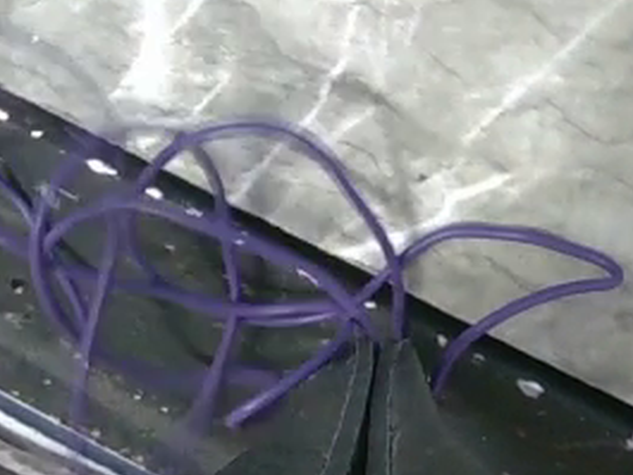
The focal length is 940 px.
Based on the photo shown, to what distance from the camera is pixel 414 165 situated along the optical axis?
0.146 meters

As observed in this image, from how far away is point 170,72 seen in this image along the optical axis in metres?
0.155

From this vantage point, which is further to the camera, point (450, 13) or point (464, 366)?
point (464, 366)

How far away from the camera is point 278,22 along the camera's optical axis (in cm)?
14.5

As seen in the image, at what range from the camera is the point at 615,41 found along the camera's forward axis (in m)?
0.128

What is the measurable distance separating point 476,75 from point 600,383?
54 mm

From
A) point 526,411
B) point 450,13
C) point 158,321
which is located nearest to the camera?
point 450,13

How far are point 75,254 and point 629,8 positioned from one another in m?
0.107

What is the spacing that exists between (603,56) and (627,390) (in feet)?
0.180

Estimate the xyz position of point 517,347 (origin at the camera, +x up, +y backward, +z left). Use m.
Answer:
(-0.018, -0.152, -0.033)

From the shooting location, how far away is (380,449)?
97mm

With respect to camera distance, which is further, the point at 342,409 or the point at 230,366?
the point at 230,366

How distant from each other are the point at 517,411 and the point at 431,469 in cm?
7.0

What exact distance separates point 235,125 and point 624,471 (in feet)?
0.285

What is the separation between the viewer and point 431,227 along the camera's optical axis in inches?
5.88

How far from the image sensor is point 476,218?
0.146m

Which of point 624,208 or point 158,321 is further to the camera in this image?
point 158,321

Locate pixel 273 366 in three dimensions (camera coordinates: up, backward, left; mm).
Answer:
(-23, -171, 7)

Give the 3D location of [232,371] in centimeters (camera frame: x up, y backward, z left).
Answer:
(-2.5, -17.5, 1.5)

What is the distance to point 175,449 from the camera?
0.187m

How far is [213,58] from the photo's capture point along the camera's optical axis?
15.1 centimetres

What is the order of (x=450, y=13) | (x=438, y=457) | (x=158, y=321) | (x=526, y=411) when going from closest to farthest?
(x=438, y=457), (x=450, y=13), (x=526, y=411), (x=158, y=321)

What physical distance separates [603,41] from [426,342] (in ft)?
0.192
